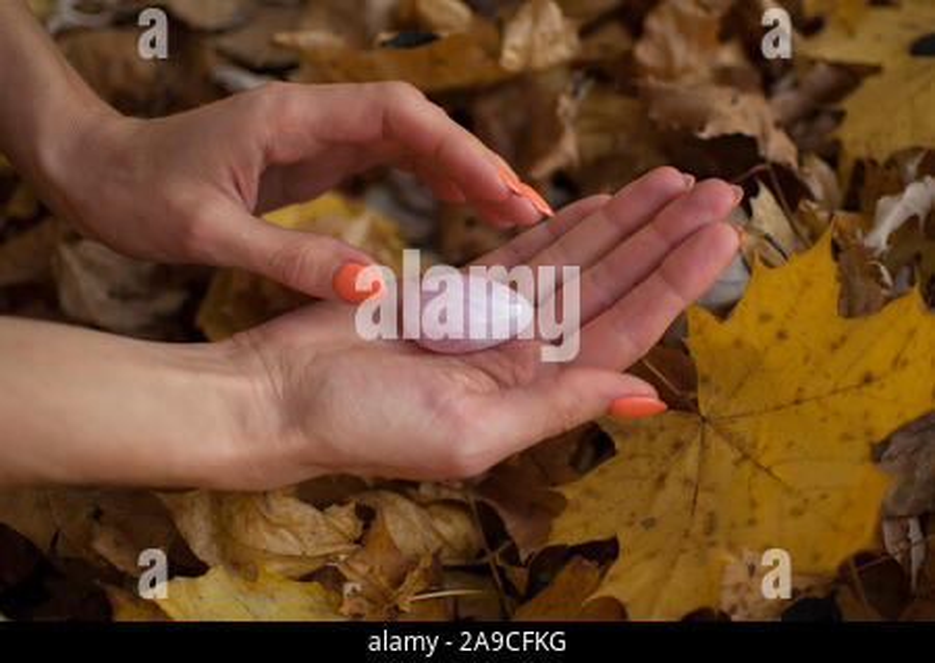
- The yoni egg at pixel column 464, row 312: how wide, in centimetres? Answer in JSON.
- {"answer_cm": 2.9}
- Check the length of the yoni egg at pixel column 464, row 312. (Unit: centimetres) Answer in JSON.
- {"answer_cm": 4.7}
- Let me know the depth of the brown dried leaf at pixel column 262, row 531. (Unit: centimetres) Answer in JSON.
- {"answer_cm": 50.1}
